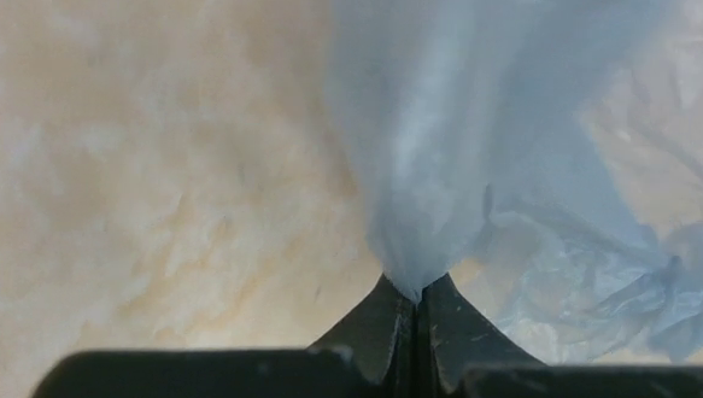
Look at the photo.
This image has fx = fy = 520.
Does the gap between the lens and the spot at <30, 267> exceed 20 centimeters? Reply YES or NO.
YES
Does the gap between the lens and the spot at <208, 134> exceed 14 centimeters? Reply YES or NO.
YES
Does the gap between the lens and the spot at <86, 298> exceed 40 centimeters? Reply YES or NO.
NO
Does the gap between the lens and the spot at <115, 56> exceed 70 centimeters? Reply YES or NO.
NO
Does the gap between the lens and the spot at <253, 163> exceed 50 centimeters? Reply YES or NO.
NO
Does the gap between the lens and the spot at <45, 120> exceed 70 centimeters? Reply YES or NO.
NO
